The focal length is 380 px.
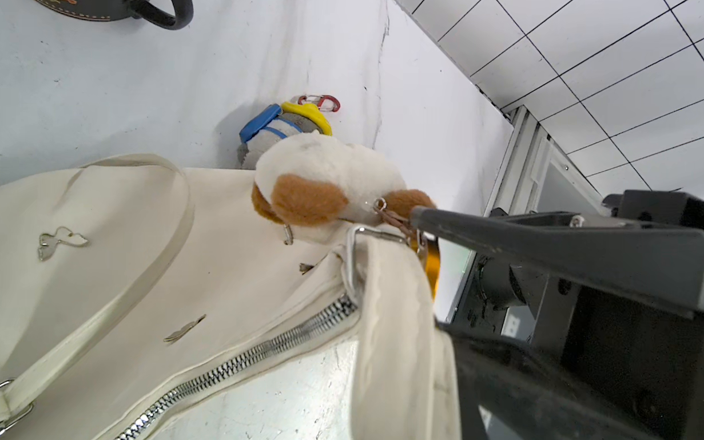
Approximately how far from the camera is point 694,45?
401 mm

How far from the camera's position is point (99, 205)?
1.073 feet

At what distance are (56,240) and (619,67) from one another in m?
0.63

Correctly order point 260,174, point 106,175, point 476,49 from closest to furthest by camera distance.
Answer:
point 260,174 < point 106,175 < point 476,49

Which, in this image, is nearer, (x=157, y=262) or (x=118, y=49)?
(x=157, y=262)

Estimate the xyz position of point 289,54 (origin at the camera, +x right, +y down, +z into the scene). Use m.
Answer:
(-0.068, -0.177, 0.440)

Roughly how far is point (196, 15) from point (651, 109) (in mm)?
604

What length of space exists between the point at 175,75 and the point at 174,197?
12.3cm

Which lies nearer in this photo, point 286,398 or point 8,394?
point 8,394

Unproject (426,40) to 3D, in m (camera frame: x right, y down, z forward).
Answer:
(0.111, -0.249, 0.537)

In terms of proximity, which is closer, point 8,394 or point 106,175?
point 8,394

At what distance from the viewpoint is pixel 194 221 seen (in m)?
0.33

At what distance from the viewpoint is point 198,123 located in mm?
387

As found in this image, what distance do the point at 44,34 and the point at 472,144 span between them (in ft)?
1.53

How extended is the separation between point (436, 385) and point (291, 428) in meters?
0.33

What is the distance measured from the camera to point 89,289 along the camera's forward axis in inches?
11.49

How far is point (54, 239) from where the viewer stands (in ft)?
1.01

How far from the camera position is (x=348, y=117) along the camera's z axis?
1.500 feet

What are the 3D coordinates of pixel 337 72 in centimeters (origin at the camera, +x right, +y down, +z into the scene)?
(-1.5, -16.8, 46.4)

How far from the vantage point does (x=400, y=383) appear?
88mm

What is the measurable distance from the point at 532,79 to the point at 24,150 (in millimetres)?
588

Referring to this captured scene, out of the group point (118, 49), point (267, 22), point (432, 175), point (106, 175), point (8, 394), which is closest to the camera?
point (8, 394)

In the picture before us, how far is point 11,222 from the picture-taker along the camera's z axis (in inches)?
12.10
